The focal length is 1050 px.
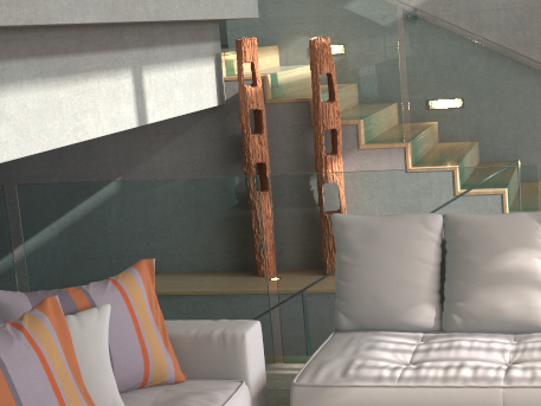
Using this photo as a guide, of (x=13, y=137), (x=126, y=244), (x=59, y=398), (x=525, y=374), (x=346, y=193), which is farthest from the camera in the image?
(x=126, y=244)

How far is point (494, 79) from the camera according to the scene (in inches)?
271

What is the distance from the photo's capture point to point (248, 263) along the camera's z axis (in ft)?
17.5

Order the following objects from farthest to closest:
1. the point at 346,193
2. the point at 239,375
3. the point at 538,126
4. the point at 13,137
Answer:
the point at 538,126 > the point at 346,193 > the point at 13,137 > the point at 239,375

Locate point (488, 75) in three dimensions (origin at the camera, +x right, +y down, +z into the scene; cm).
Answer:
(146, -86, 689)

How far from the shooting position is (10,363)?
10.7 feet

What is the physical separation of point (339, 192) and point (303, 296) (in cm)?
57

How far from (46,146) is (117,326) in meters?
1.44

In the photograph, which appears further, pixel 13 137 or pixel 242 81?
pixel 242 81

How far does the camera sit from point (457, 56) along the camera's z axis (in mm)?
6928

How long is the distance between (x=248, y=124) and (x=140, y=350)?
11.2ft

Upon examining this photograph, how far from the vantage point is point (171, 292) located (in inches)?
216

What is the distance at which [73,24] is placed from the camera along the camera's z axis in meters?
4.83

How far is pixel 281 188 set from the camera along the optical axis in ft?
17.1

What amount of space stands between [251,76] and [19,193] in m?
2.18

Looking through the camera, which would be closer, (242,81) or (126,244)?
(126,244)

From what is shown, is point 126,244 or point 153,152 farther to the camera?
point 153,152

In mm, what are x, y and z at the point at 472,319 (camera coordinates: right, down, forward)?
(834, 479, 4264)

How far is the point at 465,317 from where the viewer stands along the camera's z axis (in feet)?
14.0

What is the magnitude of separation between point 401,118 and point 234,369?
138 inches

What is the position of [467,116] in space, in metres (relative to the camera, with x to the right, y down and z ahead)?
(1.33, -0.59, 6.98)

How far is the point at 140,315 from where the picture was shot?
3936 mm

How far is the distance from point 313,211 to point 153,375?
1537mm
